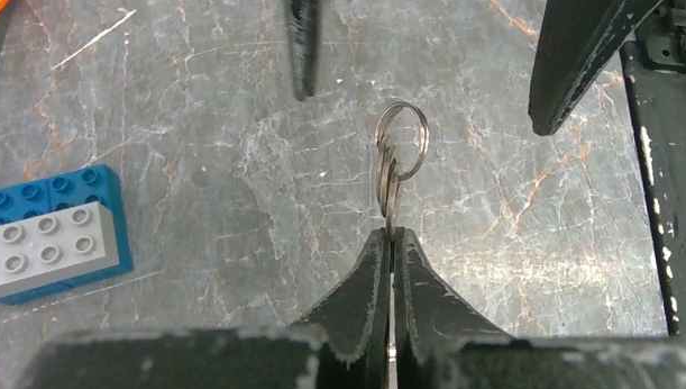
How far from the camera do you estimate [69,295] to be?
29.8cm

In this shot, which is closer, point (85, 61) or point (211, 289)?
point (211, 289)

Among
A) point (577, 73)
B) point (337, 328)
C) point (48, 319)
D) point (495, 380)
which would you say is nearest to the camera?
point (495, 380)

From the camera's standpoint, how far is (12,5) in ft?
1.20

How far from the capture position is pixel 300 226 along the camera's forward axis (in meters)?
0.31

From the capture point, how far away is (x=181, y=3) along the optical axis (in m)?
0.37

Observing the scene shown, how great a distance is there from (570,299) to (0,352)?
329 millimetres

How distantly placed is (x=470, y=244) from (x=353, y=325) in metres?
0.24

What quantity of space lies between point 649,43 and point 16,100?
0.46 metres

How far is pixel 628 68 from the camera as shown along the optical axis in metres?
0.35

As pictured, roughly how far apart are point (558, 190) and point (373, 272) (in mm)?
252

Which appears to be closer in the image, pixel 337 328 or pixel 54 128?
pixel 337 328

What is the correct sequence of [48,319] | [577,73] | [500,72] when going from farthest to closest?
[500,72] > [48,319] > [577,73]

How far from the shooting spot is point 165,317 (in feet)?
0.96

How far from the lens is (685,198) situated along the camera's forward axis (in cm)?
31.4

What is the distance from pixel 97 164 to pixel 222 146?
7.7cm

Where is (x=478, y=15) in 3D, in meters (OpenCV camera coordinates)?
(0.107, -0.140, 0.366)

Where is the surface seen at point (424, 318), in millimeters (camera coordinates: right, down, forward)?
(14, 21, 82)

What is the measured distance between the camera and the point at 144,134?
1.089 feet

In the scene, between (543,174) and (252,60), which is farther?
(252,60)

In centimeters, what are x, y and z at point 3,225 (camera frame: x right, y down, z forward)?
(-17.3, 1.6, 27.0)

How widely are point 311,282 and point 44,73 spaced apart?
0.23m

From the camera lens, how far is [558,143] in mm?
329
